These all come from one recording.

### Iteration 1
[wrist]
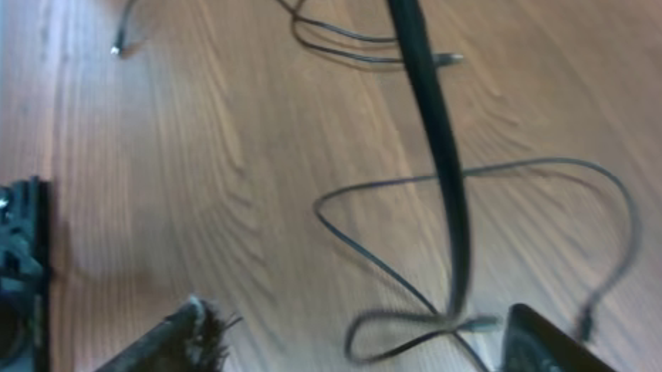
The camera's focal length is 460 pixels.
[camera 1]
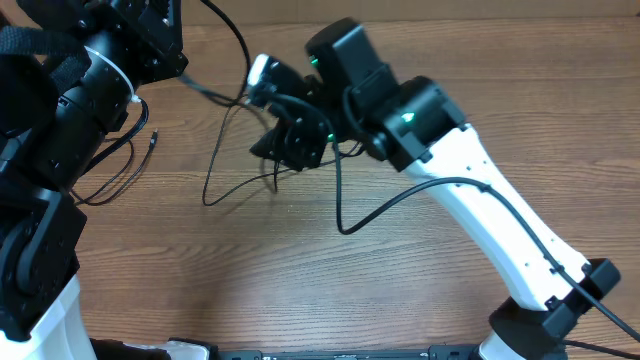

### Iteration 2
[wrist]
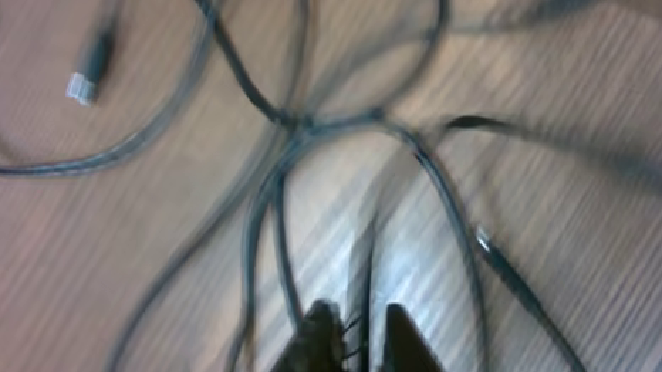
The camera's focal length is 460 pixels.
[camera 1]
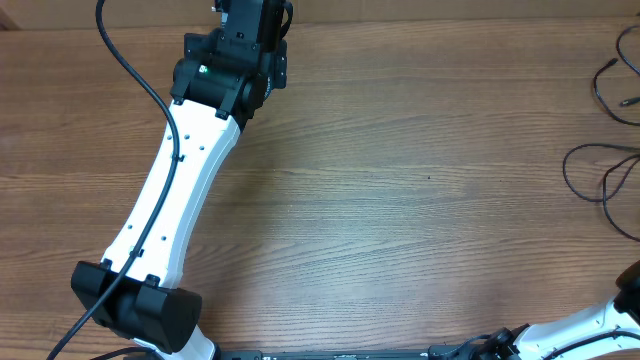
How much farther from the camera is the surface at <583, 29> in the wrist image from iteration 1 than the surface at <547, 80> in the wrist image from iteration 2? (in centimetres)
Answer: 30.6 centimetres
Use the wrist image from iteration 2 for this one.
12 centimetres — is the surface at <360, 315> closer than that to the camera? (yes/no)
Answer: no
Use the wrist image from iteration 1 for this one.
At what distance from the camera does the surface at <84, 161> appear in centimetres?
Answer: 52.2 centimetres
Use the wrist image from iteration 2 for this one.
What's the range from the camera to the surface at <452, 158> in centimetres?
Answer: 20.1 centimetres
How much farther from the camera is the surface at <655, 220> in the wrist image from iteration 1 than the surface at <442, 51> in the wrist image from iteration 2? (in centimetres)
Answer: 20.0 centimetres
